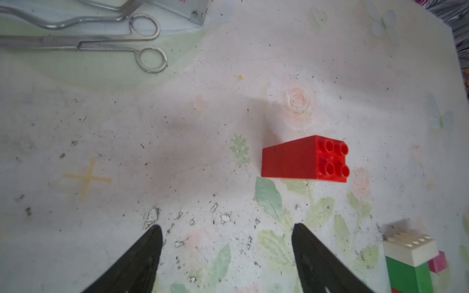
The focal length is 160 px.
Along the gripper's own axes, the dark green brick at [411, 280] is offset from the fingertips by 23.8 cm to the right, 16.0 cm down and 5.3 cm forward.
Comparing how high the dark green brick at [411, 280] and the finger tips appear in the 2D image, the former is lower.
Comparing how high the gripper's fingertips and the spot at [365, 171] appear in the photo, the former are lower.
